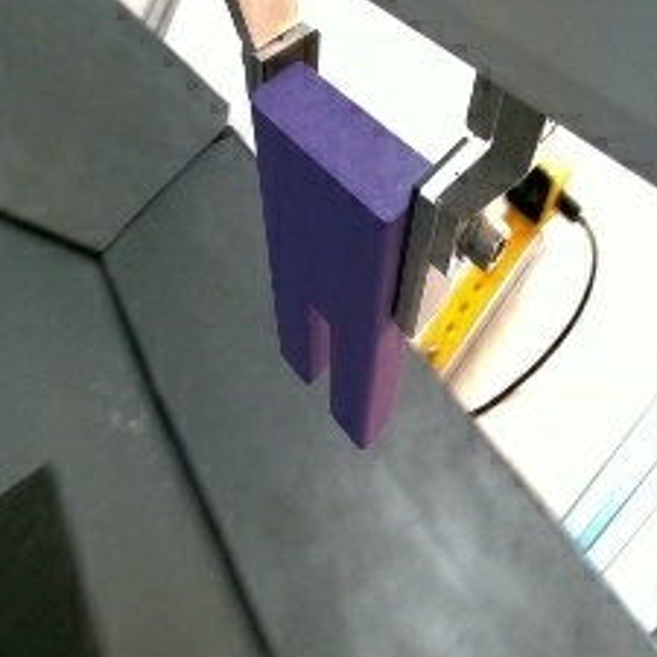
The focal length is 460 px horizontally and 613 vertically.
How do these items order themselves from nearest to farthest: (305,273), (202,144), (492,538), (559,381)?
(305,273) < (492,538) < (559,381) < (202,144)

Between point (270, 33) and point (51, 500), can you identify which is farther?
point (51, 500)

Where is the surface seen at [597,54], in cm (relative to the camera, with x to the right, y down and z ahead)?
(3.6, -2.7, 6.1)

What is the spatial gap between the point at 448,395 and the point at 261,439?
6.07 inches

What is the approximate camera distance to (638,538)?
350 millimetres

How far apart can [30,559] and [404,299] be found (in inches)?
6.92

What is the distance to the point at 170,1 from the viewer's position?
853 mm

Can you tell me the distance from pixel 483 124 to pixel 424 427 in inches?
11.00

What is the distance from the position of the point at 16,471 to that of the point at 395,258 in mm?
232

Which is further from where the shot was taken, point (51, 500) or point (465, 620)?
point (465, 620)

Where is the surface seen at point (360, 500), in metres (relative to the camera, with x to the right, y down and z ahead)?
(0.023, 0.091, 0.324)

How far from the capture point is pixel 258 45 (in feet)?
0.43

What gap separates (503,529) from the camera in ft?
1.05

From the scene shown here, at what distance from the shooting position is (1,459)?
23.8 cm

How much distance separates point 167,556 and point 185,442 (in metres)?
0.08

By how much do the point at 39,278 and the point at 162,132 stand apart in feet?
0.66

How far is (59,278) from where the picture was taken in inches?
15.22

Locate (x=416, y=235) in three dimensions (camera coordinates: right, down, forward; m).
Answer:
(0.021, -0.017, 0.110)

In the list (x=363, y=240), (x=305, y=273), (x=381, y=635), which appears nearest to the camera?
(x=363, y=240)

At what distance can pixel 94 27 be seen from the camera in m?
0.44

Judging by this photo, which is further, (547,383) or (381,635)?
(547,383)

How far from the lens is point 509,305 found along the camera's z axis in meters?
0.46

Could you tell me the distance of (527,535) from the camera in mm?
318
